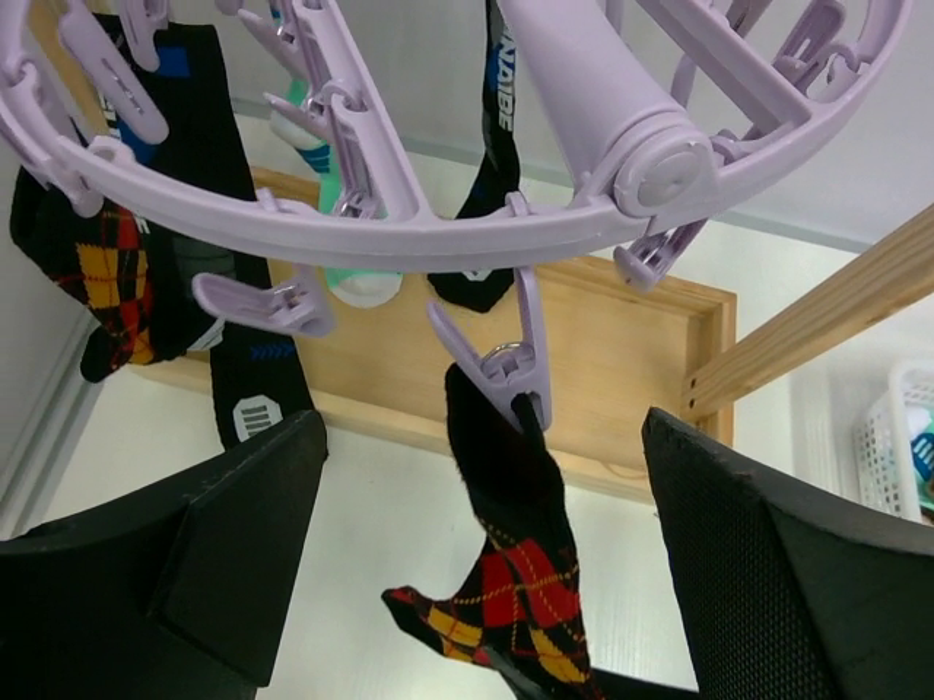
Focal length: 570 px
How far to the side of the end effector does the clip located at column 504, row 371 lie?
Right: 0.9 cm.

how far sideways is the argyle sock located at column 514, row 496 from the tool tip
Right: 1.5 cm.

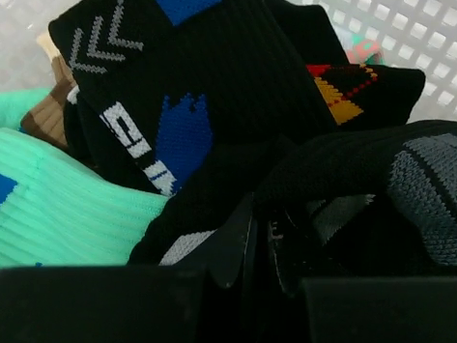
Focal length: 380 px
How far to the side of the end effector does the mint-green sock located at column 41, row 202 lie?
Left: 9.5 cm.

how far sideways is the argyle sock located at column 345, row 91 from the tool tip
Right: 3.8 cm.

